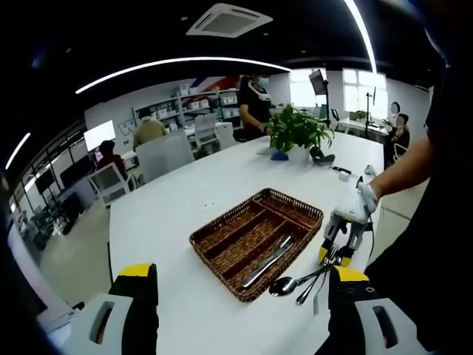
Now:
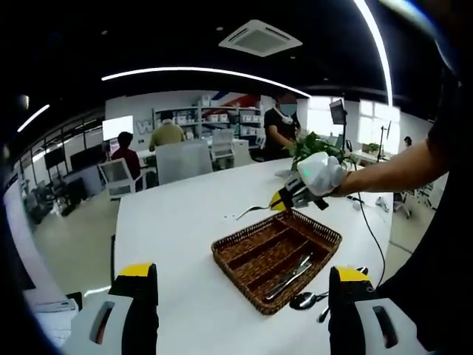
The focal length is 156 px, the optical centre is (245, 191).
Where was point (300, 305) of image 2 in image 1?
[280, 292]
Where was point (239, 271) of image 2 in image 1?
[218, 259]
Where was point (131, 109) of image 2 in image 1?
[110, 114]
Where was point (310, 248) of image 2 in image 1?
[289, 228]
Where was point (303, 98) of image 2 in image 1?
[283, 73]
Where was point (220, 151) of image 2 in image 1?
[205, 138]
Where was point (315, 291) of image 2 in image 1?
[295, 275]
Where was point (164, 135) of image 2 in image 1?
[145, 133]
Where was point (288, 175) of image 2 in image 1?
[270, 152]
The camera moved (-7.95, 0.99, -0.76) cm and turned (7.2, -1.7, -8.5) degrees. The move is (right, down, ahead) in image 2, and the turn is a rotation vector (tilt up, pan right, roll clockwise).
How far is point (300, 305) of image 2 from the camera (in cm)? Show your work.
Same point in image 1: (280, 292)
Lens distortion: too large to triangulate
Depth by eye ≈ 27.6 cm
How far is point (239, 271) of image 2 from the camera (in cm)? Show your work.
Same point in image 1: (218, 259)
Lens distortion: too large to triangulate
Depth by eye ≈ 38.5 cm
